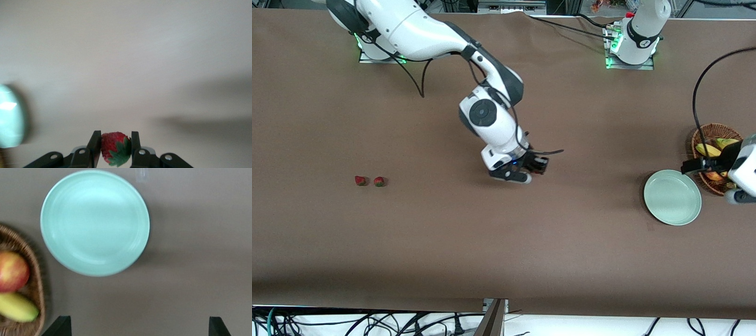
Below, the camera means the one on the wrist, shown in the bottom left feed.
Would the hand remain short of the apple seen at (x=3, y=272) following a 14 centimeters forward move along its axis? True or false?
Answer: true
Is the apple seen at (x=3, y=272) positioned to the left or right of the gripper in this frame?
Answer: Hmm, left.
